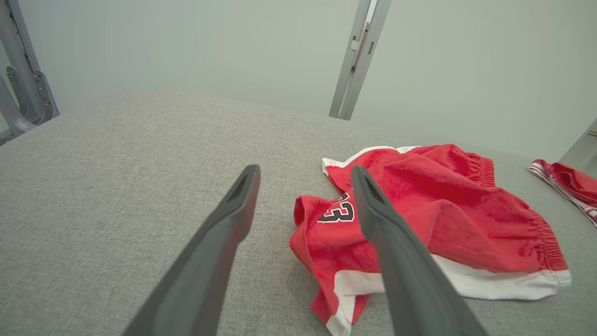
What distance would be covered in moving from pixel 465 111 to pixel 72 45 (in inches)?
51.62

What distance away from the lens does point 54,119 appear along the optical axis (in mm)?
316

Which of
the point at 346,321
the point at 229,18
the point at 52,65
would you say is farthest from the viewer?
the point at 52,65

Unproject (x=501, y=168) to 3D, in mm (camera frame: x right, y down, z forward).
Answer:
(384, 17, 422)

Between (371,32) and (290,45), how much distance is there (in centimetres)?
23.6

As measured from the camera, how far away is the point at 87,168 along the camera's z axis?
0.768ft

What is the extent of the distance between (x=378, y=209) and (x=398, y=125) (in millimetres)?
806

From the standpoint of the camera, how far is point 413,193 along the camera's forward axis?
0.732 feet

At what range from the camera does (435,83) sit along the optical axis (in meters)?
0.725

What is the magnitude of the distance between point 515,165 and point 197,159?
58.8 centimetres

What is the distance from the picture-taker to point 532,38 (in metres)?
0.648

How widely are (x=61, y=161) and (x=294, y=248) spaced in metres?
0.276

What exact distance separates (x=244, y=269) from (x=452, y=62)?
2.692 feet

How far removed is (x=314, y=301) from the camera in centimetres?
16.4

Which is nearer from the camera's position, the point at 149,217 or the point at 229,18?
the point at 149,217

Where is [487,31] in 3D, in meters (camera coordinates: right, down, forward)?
(0.547, -0.372, 0.641)

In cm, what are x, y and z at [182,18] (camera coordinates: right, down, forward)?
(-33.8, -40.5, 64.2)

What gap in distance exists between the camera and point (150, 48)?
0.687 m

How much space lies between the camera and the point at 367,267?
159 millimetres

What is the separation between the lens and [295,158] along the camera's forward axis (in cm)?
30.7

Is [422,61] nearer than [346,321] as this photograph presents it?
No

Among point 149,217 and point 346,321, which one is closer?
point 346,321

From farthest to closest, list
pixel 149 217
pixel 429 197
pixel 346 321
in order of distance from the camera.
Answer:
1. pixel 429 197
2. pixel 149 217
3. pixel 346 321
